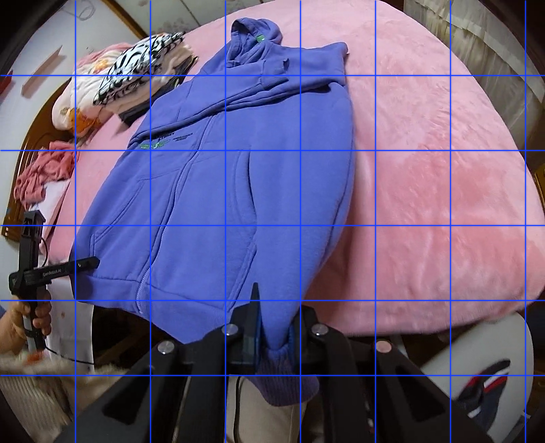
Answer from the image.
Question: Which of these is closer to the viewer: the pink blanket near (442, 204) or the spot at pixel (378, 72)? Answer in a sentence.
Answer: Looking at the pink blanket near (442, 204) and the spot at pixel (378, 72), the camera sits closer to the pink blanket near (442, 204).

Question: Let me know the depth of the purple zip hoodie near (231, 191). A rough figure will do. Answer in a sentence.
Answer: The image puts the purple zip hoodie near (231, 191) at a depth of 19 centimeters.

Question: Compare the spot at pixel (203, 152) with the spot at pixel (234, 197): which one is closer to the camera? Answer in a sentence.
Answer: Between the spot at pixel (203, 152) and the spot at pixel (234, 197), the one that comes first in depth is the spot at pixel (234, 197).

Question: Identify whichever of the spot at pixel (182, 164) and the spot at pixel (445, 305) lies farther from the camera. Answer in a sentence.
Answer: Of the pair the spot at pixel (182, 164) and the spot at pixel (445, 305), the one farther out is the spot at pixel (182, 164).

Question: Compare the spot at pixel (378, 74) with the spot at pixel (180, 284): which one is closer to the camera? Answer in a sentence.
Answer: Of the spot at pixel (378, 74) and the spot at pixel (180, 284), the camera is closer to the spot at pixel (180, 284).

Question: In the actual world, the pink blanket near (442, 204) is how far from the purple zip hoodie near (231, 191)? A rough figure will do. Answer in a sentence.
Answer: The estimated distance from the purple zip hoodie near (231, 191) to the pink blanket near (442, 204) is 22 centimeters.

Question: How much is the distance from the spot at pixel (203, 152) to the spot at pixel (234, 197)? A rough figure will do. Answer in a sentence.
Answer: In the real scene, the spot at pixel (203, 152) and the spot at pixel (234, 197) are separated by 10 centimeters, point to point.

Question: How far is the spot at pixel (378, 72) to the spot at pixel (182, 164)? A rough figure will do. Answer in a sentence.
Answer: The 3D distance between the spot at pixel (378, 72) and the spot at pixel (182, 164) comes to 35 centimeters.

